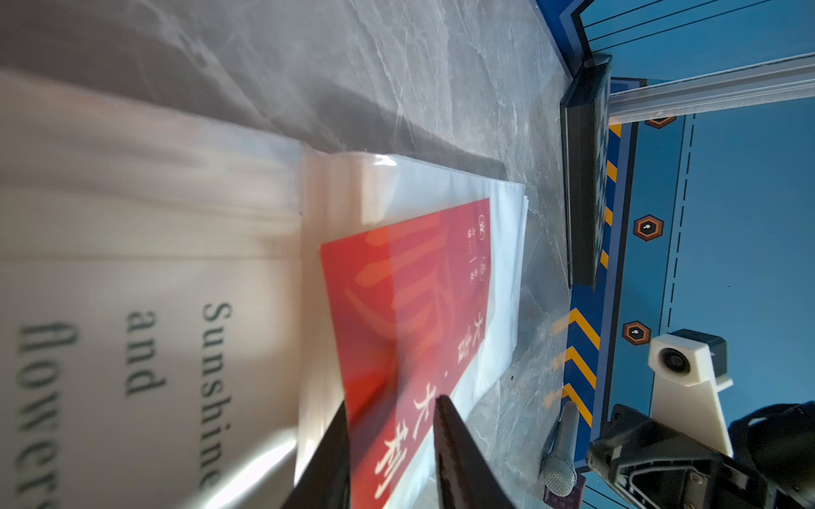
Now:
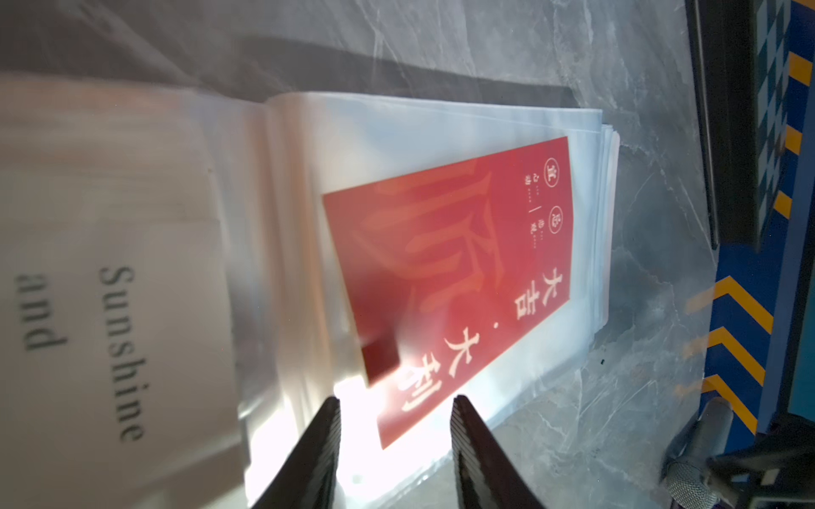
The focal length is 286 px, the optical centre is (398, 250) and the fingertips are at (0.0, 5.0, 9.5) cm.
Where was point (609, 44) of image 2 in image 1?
[525, 137]
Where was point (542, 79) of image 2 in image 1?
[490, 156]
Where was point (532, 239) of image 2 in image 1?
[471, 287]
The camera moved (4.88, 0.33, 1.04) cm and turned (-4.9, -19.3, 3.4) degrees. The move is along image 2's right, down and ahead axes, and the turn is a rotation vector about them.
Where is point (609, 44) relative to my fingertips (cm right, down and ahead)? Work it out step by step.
Same point in image 1: (525, 137)
Lens distortion: small
Corrected for the turn = (525, 137) rotated by (4.9, 19.3, -3.4) degrees = (667, 60)
Disparity in x = 667 - 609 = 58 px
Pixels from centre = 667 - 398 = 269 px
Depth = (focal length * move right - pixels from centre * move ahead) / disparity = (286 * 4.88 - 269 * 1.04) / 58 = (1395.68 - 279.76) / 58 = 1115.92 / 58 = 19.2 cm
Right of the camera ~ 14.3 cm
Down from the camera ~ -13.0 cm
From the fingertips = (right, down, depth) - fingertips = (14.3, -13.0, 19.2) - (0.0, 5.0, 9.5) = (14.3, -18.0, 9.7) cm
Would closing now pinch that exact spot? no
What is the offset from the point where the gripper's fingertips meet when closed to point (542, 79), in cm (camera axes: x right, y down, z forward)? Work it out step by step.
Same point in image 1: (490, 156)
Lens distortion: small
Corrected for the turn = (490, 156) rotated by (4.9, 19.3, -3.4) degrees = (612, 96)
Disparity in x = 612 - 542 = 70 px
Pixels from centre = 612 - 398 = 214 px
Depth = (focal length * move right - pixels from centre * move ahead) / disparity = (286 * 4.88 - 214 * 1.04) / 70 = (1395.68 - 222.56) / 70 = 1173.12 / 70 = 16.8 cm
Right of the camera ~ 8.5 cm
Down from the camera ~ -9.4 cm
From the fingertips = (right, down, depth) - fingertips = (8.5, -9.4, 16.8) - (0.0, 5.0, 9.5) = (8.5, -14.4, 7.3) cm
Would closing now pinch that exact spot? no
